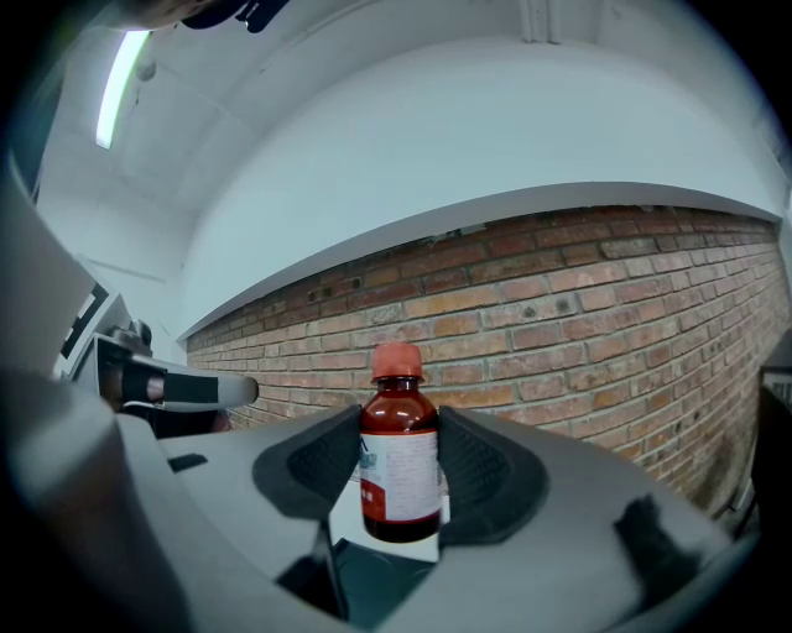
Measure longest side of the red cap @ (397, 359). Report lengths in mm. 27 millimetres
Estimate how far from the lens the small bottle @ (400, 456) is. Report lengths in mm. 83 millimetres
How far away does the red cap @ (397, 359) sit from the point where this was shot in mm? 103 millimetres
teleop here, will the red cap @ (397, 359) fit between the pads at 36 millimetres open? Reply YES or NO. YES
